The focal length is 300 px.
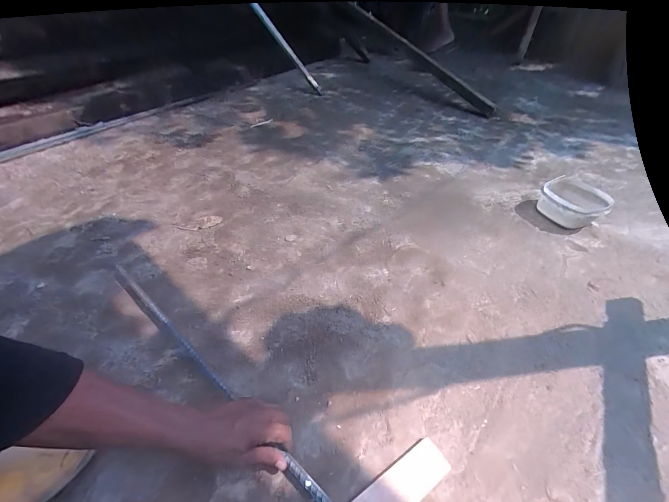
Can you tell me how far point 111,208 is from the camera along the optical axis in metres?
0.851

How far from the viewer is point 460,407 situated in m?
0.510

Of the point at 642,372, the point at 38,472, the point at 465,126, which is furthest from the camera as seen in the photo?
the point at 465,126

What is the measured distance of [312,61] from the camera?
66.35 inches

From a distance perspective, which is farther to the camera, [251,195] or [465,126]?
[465,126]

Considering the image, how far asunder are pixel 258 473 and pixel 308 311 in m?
0.285

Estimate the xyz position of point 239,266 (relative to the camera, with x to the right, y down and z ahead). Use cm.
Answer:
(-22.9, 3.7, 71.8)

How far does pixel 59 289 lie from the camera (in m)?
0.646

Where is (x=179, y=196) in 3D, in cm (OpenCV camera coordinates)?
(-46.6, -16.4, 89.3)

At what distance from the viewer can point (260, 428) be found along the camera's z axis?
0.400 m

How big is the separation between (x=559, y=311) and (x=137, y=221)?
106.4cm

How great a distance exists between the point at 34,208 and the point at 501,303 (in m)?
1.257

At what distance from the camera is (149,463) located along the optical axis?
432 millimetres

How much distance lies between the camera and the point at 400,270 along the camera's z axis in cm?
72.1

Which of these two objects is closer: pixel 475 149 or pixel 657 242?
pixel 657 242

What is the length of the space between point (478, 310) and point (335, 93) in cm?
132.6

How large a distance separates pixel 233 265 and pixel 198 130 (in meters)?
0.772

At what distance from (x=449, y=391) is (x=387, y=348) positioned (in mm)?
127

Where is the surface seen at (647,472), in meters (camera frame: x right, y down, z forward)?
(0.473, 0.334, 0.450)

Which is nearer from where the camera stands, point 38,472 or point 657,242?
point 38,472

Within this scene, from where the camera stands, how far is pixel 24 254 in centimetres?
71.3

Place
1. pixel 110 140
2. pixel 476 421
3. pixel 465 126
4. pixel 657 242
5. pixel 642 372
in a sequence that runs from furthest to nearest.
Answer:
pixel 465 126 > pixel 110 140 > pixel 657 242 > pixel 642 372 > pixel 476 421

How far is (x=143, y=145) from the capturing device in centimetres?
109.2
